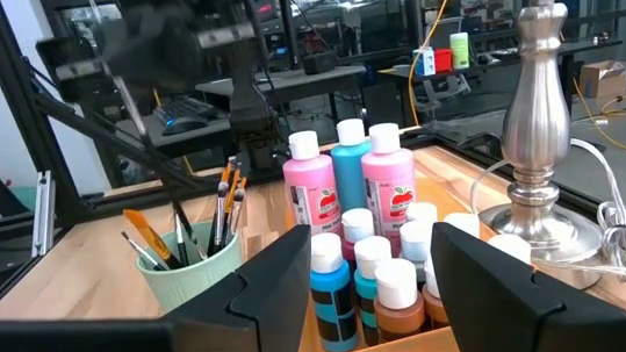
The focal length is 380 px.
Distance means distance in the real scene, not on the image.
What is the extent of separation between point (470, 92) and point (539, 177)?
3.583m

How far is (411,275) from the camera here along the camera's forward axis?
0.774 feet

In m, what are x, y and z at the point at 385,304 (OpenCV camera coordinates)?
(0.047, 0.083, 0.241)

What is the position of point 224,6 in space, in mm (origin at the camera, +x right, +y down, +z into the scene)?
(-74, -144, 323)

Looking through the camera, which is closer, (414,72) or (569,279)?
(569,279)

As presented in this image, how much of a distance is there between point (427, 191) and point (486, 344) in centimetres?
47.6

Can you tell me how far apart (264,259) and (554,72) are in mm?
332

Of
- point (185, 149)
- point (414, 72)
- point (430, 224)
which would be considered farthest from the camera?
point (414, 72)

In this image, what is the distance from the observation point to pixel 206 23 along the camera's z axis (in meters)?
0.324

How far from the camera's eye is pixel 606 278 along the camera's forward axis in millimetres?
314

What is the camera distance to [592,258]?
0.319 metres

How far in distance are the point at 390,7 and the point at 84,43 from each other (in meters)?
3.566

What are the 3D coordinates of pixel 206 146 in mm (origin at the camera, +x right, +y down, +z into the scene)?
(-308, -85, 1121)

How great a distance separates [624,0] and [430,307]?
5.468 m

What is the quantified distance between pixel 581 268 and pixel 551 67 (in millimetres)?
170

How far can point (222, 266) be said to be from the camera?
321mm

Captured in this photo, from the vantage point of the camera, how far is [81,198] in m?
0.764

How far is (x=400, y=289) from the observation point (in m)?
0.233

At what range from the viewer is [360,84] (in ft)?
4.072

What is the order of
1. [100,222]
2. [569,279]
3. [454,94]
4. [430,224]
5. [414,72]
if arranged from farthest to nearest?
[454,94], [414,72], [100,222], [569,279], [430,224]

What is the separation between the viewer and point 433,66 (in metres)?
2.375

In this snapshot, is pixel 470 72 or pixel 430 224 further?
pixel 470 72

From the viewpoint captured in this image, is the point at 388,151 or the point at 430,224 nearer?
the point at 430,224
